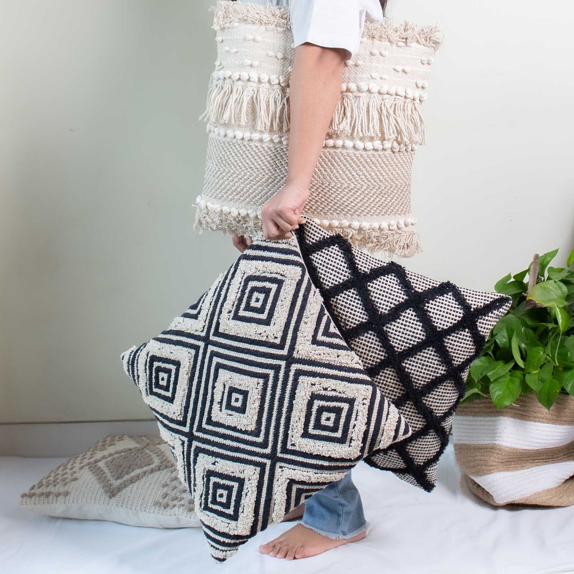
depth at the tufted beige cushion at x=117, y=486: 1.62 meters
